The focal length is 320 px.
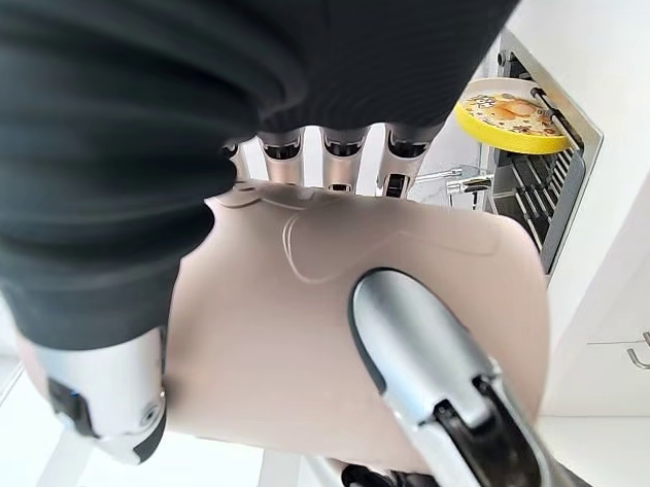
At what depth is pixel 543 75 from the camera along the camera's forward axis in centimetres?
47.2

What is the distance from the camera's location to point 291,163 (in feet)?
0.429

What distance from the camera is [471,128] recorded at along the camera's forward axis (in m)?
0.509

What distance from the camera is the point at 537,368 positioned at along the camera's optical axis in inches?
3.89

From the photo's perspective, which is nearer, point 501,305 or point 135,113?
point 135,113

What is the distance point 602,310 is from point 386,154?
58.0 cm

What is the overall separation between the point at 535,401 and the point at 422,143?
0.086 m

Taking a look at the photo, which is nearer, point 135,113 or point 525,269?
point 135,113

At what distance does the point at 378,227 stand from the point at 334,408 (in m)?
0.059

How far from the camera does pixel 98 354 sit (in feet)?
0.204

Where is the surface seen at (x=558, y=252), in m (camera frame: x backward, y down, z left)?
(-0.453, 0.013, -0.312)

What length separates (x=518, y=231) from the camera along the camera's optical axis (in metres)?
0.120

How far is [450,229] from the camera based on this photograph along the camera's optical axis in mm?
113

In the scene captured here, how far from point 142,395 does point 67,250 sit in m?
0.043

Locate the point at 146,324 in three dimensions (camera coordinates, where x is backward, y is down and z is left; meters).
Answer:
(-0.065, 0.017, 0.037)

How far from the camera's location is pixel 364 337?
88 mm

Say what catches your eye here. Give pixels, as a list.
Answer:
- yellow plate (509, 114)

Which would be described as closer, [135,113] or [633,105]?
[135,113]
